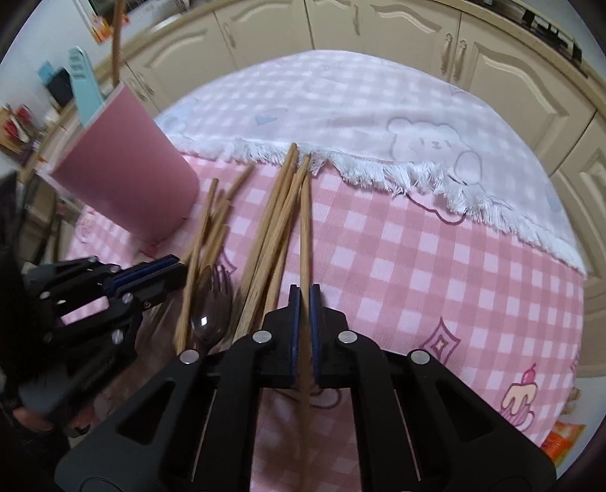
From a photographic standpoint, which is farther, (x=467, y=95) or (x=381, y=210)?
(x=467, y=95)

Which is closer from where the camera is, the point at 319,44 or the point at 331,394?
the point at 331,394

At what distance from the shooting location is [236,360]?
0.065 m

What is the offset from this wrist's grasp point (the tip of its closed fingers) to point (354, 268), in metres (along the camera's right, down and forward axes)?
(0.027, -0.016, 0.003)

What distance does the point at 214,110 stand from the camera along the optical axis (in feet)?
0.732

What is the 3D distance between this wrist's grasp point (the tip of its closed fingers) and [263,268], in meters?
0.031

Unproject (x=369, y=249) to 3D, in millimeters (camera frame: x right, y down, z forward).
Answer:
(38, 10, 135)

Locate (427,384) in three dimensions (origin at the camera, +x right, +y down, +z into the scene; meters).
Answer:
(0.036, 0.045, 0.052)

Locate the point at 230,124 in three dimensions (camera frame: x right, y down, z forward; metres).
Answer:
(-0.073, -0.107, 0.204)

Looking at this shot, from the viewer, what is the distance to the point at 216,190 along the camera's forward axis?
174 millimetres

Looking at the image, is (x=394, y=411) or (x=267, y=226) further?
(x=267, y=226)

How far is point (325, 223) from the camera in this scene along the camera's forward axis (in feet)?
0.481

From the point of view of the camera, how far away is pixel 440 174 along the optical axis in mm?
135

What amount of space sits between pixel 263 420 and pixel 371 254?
0.393 feet

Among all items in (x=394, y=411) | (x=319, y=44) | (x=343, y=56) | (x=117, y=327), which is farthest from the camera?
(x=319, y=44)

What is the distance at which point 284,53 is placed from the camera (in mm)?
942

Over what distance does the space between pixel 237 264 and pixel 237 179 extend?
0.220 feet

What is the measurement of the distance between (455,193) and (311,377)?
0.473 feet

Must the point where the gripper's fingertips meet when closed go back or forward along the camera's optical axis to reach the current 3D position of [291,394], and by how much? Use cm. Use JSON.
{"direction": "back", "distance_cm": 2.1}

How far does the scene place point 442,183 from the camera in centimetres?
13.3

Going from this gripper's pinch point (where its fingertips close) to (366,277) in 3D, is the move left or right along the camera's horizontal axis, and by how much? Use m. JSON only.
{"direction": "right", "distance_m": 0.034}

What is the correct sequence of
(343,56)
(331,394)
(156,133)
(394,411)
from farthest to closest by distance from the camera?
1. (343,56)
2. (156,133)
3. (331,394)
4. (394,411)

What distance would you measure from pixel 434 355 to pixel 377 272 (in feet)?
0.199

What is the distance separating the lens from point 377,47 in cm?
64.0

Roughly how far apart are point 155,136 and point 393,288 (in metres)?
0.180

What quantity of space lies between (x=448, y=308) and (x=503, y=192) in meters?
0.102

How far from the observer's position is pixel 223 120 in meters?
0.210
